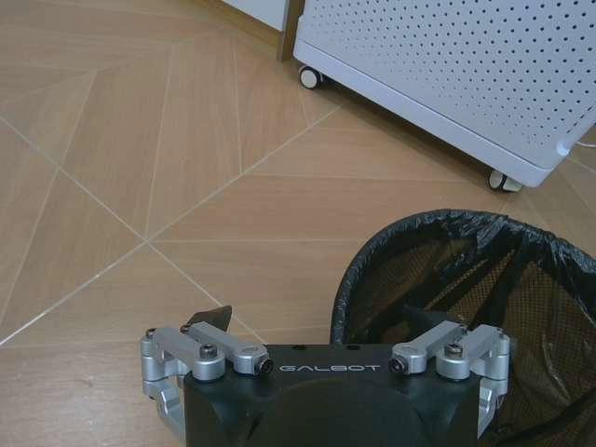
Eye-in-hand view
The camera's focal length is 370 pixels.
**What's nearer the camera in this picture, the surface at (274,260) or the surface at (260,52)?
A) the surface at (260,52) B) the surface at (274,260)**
B

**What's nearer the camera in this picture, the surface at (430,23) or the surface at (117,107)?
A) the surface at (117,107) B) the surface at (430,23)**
B

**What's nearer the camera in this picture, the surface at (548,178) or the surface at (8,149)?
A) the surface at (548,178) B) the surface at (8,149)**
B

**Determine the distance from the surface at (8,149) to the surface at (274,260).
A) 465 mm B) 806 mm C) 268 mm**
A

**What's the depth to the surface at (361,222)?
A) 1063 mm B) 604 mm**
B

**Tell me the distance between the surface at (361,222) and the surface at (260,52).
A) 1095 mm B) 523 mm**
B

